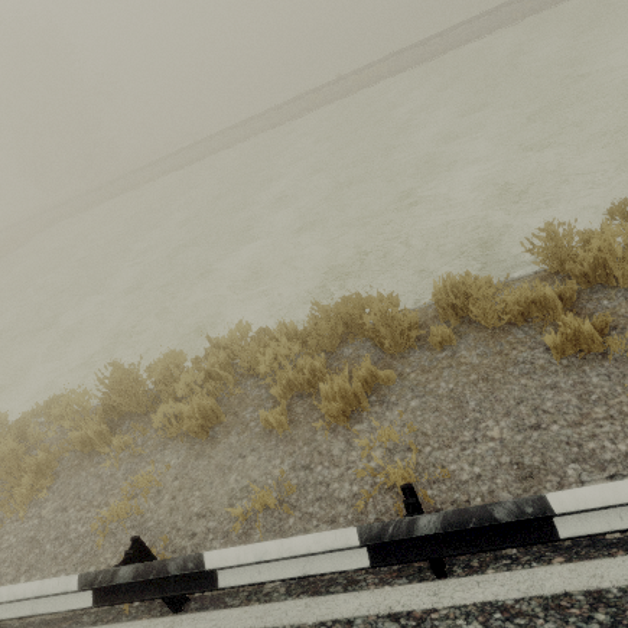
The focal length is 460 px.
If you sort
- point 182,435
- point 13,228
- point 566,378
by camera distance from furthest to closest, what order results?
point 13,228
point 182,435
point 566,378

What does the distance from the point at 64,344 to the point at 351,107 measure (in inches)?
896

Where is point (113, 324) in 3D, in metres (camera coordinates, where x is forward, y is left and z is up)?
(11.38, 5.20, -0.24)

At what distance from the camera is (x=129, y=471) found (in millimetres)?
5384

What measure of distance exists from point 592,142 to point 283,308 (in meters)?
7.17

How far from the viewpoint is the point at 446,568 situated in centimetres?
333

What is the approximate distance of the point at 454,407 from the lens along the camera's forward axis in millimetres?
4556

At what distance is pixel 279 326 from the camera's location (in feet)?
21.2

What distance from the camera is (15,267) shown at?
2360 centimetres

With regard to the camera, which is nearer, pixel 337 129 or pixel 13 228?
pixel 337 129

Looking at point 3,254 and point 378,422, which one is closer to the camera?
point 378,422

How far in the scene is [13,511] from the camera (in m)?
5.47

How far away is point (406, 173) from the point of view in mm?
12640

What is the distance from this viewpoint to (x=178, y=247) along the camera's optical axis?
15.2 m

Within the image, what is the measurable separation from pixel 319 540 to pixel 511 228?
6776 mm

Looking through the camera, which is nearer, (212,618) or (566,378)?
(212,618)

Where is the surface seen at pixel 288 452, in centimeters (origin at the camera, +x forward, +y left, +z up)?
(479, 29, -138)

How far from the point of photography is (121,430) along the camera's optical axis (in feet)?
20.2

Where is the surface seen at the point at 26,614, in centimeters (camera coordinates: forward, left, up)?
(331, 211, -219)

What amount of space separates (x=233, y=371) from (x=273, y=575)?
372 cm

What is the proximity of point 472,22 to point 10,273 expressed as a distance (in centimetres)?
3048

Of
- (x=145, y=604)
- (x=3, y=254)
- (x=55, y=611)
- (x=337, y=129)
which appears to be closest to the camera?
(x=55, y=611)

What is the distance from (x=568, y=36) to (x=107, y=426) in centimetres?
2400
